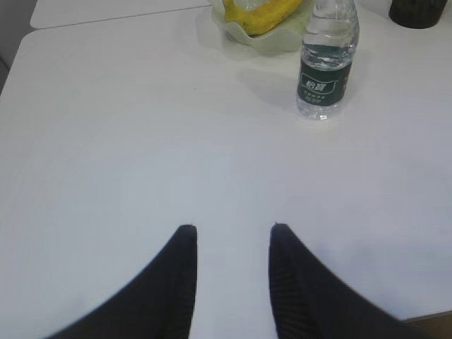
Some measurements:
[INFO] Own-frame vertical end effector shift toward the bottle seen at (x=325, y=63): up
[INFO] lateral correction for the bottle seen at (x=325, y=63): right
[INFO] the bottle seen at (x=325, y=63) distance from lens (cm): 38.9
